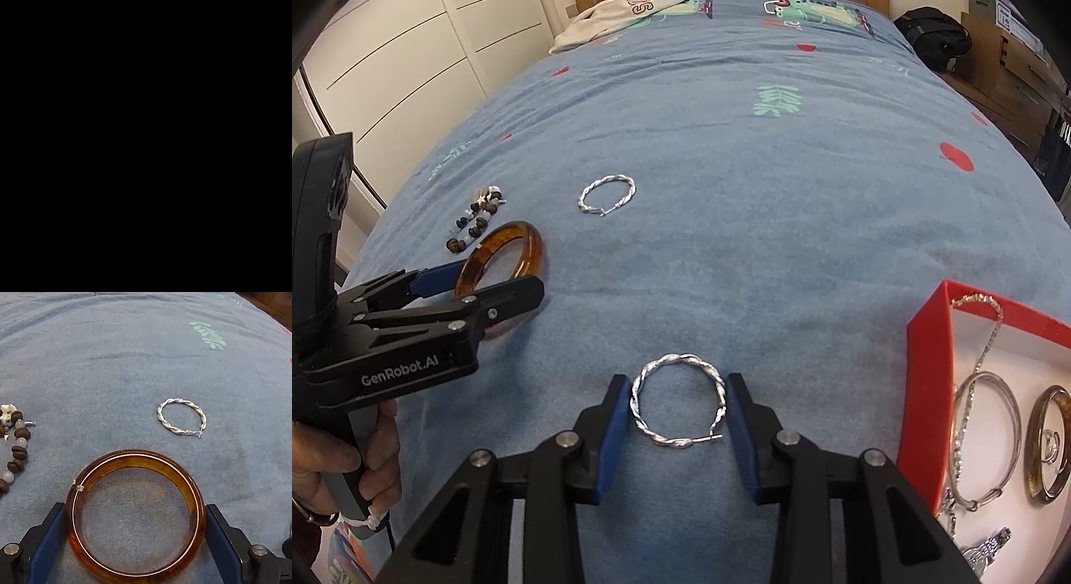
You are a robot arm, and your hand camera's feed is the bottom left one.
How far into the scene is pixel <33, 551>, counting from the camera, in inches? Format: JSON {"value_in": 2.5}
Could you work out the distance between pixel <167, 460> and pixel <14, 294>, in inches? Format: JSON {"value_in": 21.0}
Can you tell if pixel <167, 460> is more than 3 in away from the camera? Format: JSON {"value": true}
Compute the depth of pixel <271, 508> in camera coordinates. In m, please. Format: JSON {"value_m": 0.132}
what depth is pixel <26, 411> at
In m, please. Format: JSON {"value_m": 0.151}
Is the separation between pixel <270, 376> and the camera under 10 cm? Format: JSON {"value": false}
